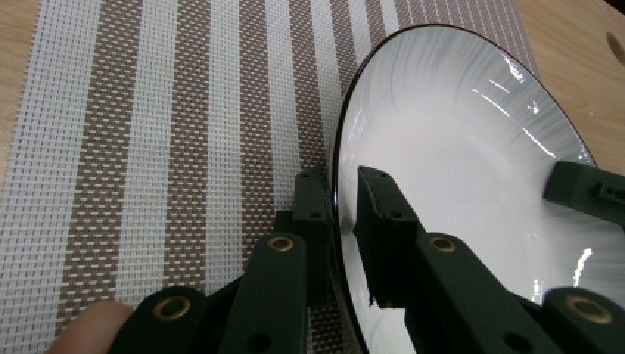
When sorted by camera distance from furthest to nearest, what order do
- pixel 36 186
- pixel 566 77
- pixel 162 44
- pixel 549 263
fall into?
pixel 566 77 > pixel 549 263 > pixel 162 44 > pixel 36 186

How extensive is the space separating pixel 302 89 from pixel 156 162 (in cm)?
6.4

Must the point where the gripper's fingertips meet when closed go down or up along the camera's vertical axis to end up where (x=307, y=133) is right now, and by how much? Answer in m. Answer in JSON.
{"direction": "up", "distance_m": 0.025}

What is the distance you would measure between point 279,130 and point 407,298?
7.3cm

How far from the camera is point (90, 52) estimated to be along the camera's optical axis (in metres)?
0.10

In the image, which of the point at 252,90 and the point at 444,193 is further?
the point at 444,193

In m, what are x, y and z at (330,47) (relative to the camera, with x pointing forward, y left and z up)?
(0.146, -0.008, 0.059)

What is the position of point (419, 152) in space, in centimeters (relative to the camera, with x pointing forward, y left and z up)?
(14.3, -4.8, 1.1)

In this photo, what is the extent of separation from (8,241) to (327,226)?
0.252ft

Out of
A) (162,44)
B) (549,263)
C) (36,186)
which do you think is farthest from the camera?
(549,263)

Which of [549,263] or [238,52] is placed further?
[549,263]

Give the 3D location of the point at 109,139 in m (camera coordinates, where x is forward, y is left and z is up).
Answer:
(0.092, 0.059, 0.011)

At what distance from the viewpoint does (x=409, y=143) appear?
0.455 ft

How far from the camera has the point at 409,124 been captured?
0.463 ft

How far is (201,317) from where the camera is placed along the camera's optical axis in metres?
0.06

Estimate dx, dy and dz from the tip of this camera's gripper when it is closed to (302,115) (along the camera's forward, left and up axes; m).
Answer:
(0.014, 0.013, 0.032)

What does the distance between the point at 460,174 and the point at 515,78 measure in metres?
0.06

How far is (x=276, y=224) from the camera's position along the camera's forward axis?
3.27 inches

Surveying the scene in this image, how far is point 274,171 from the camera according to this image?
115 mm

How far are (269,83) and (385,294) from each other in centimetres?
8.7

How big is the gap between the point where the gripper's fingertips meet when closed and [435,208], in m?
0.05

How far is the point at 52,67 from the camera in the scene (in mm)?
91

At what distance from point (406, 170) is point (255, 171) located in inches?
2.48

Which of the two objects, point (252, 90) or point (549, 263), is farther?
point (549, 263)

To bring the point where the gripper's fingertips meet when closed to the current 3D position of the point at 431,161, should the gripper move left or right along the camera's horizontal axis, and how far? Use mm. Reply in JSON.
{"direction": "right", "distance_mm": 45}

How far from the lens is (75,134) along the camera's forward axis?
0.291 ft

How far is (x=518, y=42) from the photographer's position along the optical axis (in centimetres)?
24.8
